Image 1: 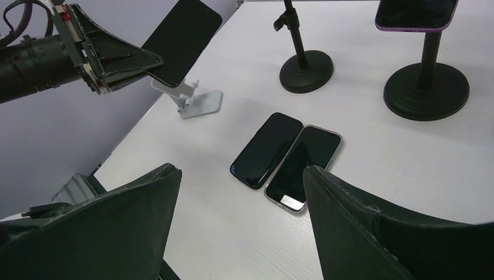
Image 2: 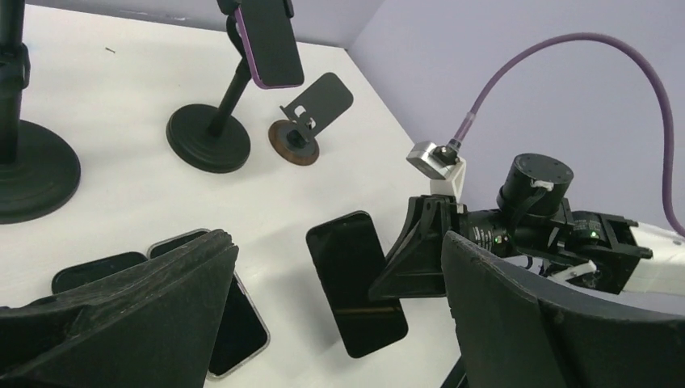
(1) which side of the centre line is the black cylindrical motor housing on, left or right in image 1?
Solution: Left.
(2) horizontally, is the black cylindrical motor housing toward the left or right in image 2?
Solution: Right.
